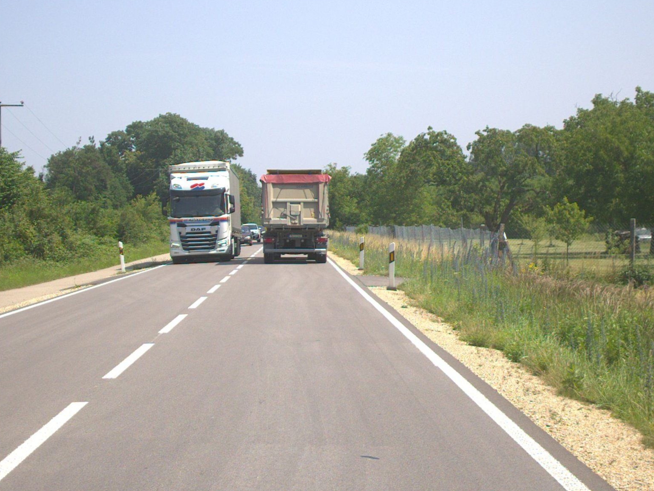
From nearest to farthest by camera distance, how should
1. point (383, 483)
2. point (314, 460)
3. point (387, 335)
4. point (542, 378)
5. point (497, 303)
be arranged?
point (383, 483)
point (314, 460)
point (542, 378)
point (387, 335)
point (497, 303)

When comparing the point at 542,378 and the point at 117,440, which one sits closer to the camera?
the point at 117,440

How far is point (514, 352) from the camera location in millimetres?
18893

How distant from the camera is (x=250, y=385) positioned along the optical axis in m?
13.8

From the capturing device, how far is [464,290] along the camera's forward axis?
94.7 ft

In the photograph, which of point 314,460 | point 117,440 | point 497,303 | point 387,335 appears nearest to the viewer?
point 314,460

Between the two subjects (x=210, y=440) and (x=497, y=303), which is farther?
(x=497, y=303)

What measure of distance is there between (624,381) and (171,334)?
8.09 m

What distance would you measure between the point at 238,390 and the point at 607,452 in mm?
4084

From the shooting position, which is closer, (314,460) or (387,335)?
(314,460)

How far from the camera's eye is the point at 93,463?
9.26 m

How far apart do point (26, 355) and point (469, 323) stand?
8338 mm

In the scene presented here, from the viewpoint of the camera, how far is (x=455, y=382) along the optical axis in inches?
557

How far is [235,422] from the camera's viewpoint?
36.5 feet

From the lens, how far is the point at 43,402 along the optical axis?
41.0 feet

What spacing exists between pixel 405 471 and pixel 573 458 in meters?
1.23

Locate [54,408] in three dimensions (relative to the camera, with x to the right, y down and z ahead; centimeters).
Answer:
(-226, 134, 1203)

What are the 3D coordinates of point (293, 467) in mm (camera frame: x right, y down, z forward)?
(-209, 1390, 9180)

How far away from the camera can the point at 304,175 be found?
5473cm

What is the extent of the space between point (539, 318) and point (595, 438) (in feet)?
36.7

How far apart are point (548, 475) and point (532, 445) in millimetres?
1318

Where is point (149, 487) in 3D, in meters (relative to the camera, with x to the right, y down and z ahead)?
(-1.04, 1.41, 8.49)

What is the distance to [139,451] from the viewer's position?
972 cm
